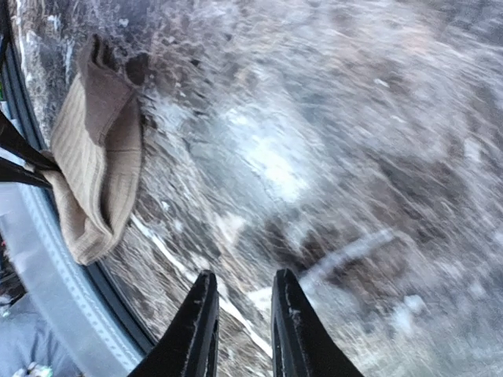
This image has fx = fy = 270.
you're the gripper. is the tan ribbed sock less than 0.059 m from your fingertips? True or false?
false
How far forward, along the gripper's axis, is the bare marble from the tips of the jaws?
roughly 0.031 m
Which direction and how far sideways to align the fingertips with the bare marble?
0.020 m to the right
